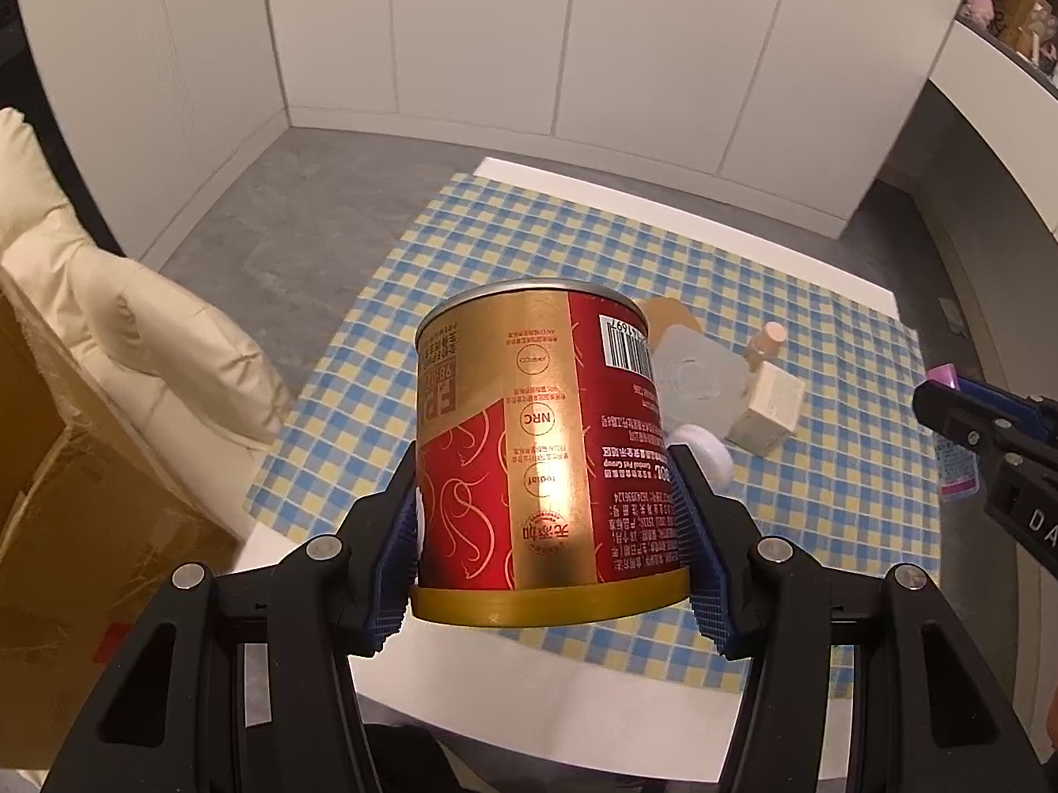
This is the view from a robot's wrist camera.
* **the can real width:** 1.9 inches
